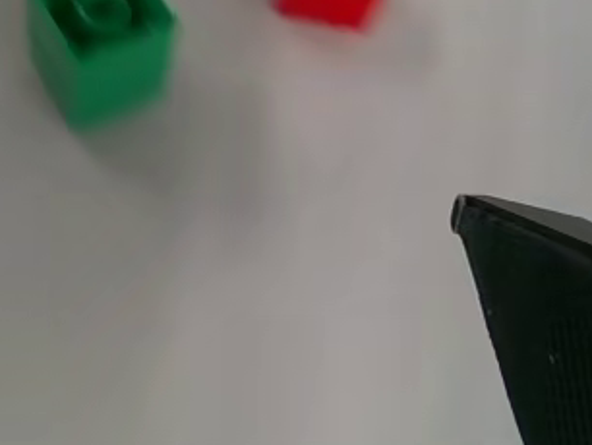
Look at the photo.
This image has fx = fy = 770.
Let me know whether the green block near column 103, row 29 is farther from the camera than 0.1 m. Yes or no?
yes
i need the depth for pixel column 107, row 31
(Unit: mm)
Roughly 196 mm from the viewpoint.
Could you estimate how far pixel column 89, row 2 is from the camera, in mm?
Somewhere near 198 mm.
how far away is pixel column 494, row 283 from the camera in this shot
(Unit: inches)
4.0 in, roughly.
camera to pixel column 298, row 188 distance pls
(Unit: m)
I'd estimate 0.233 m.
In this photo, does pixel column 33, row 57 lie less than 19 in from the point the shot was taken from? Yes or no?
yes
